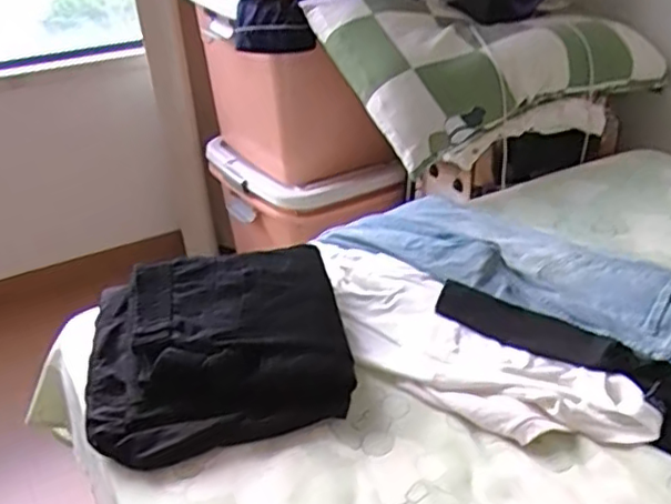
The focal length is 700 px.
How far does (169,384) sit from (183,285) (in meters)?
0.17

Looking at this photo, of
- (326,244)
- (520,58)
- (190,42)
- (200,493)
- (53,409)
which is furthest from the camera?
(190,42)

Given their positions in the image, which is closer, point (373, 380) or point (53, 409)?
point (373, 380)

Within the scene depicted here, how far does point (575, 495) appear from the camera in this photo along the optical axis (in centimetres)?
67.8

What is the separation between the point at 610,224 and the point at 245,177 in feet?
3.07

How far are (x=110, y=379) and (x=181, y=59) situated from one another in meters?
1.76

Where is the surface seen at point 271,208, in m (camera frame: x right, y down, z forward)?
(-0.151, -0.103, 1.632)

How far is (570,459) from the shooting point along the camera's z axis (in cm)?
71.9

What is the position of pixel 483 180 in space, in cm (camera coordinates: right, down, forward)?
(30.8, -14.9, 145.7)

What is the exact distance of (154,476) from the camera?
2.321 ft

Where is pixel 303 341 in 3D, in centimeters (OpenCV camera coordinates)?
(-3.7, 10.2, 79.4)

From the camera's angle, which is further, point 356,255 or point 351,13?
point 351,13

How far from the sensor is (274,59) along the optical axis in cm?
151.2

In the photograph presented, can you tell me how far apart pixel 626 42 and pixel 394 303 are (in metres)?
0.86

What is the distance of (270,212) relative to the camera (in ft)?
5.39

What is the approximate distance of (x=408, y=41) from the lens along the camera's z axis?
1.32 meters

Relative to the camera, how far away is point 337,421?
756 millimetres

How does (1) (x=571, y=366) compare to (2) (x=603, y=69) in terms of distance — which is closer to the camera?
(1) (x=571, y=366)

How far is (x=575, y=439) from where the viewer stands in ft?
2.43

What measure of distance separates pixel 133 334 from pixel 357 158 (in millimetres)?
923

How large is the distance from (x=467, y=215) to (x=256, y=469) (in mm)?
611

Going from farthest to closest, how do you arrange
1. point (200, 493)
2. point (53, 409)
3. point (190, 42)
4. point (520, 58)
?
point (190, 42), point (520, 58), point (53, 409), point (200, 493)

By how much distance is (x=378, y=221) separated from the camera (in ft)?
3.79
